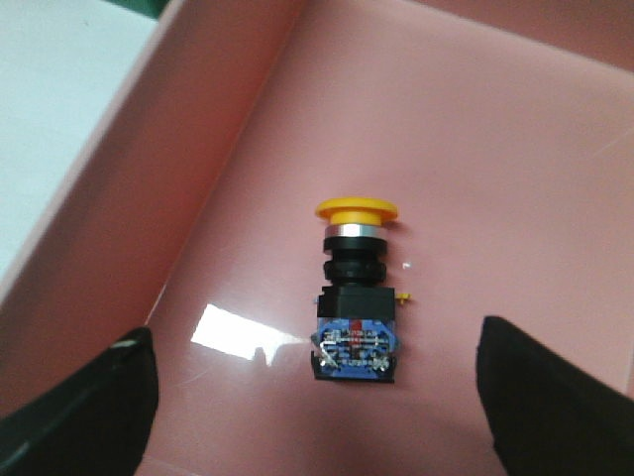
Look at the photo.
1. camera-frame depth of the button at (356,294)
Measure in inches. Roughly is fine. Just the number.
8
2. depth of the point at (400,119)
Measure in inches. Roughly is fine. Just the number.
10
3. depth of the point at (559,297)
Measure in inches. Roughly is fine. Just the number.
9
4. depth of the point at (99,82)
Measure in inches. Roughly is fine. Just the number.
11
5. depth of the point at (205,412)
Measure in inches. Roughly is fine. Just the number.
9
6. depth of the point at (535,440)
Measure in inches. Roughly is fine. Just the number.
4
